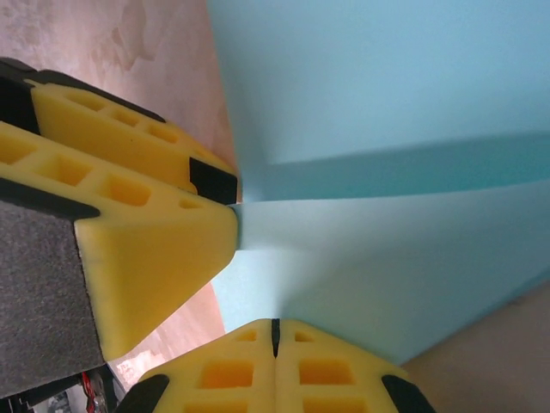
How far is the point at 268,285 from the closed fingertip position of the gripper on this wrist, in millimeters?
15

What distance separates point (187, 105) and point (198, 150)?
0.092 feet

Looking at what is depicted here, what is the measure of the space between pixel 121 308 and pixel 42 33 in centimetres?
29.2

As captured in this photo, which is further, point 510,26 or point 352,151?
point 352,151

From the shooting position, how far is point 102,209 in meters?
0.061

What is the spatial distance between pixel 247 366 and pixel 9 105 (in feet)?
0.302

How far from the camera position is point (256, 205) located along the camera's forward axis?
94 millimetres

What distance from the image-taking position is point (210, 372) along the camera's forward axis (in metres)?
0.070

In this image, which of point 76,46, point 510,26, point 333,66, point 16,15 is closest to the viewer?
point 510,26

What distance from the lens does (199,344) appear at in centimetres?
16.5

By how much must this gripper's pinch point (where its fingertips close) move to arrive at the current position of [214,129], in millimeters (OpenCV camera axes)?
(-22, -63, 25)

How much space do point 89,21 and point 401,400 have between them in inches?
8.74

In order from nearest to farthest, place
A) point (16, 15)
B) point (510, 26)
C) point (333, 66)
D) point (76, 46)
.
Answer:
1. point (510, 26)
2. point (333, 66)
3. point (76, 46)
4. point (16, 15)

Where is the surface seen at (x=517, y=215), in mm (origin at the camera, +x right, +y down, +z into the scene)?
(41, 1, 57)

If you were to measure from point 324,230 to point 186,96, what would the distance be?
0.080m

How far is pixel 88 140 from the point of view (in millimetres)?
97

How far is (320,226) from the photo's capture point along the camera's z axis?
8.0cm

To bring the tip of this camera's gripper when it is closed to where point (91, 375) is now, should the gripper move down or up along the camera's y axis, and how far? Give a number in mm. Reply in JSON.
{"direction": "down", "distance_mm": 150}

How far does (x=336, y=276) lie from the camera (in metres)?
0.080

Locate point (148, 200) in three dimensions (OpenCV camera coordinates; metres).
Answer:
(-0.029, -0.002, 0.076)

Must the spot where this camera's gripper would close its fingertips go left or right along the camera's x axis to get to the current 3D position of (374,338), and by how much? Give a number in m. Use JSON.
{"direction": "right", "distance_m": 0.022}

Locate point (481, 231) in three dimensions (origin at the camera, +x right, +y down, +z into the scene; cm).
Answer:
(3.8, 0.4, 6.1)

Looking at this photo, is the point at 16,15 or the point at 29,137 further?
the point at 16,15

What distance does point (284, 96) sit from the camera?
0.300 ft

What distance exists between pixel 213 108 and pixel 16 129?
0.195ft

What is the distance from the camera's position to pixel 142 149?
0.099m
